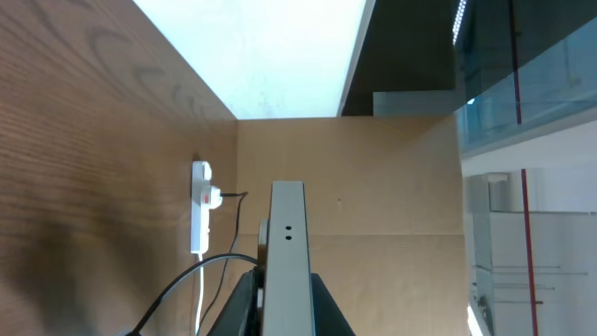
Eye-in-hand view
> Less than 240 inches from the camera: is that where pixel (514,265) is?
Yes.
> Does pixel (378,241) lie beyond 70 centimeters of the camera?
Yes.
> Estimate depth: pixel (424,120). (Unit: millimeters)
~1141 millimeters.
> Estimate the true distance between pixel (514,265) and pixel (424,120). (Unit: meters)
~2.554 meters.
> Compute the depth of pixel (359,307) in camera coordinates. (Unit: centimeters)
~106.5 centimeters.
